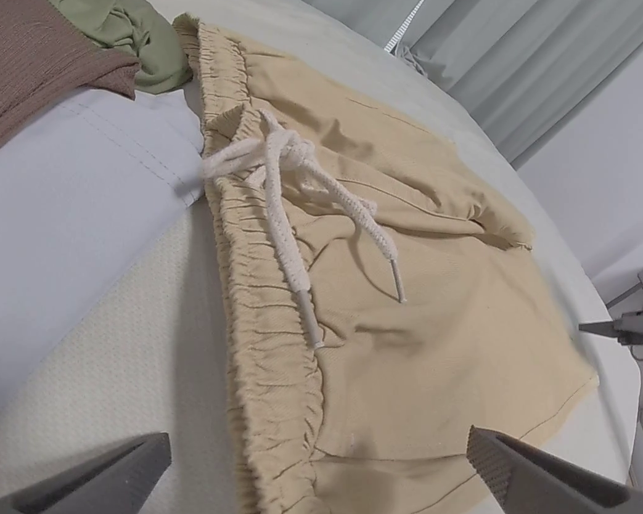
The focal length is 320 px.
the point at (x=567, y=428) depth (from camera) (cm) = 23.4
the point at (x=271, y=13) distance from viewpoint (cm) = 49.3
depth diff the point at (x=329, y=39) - the point at (x=85, y=424) (cm) = 52.8
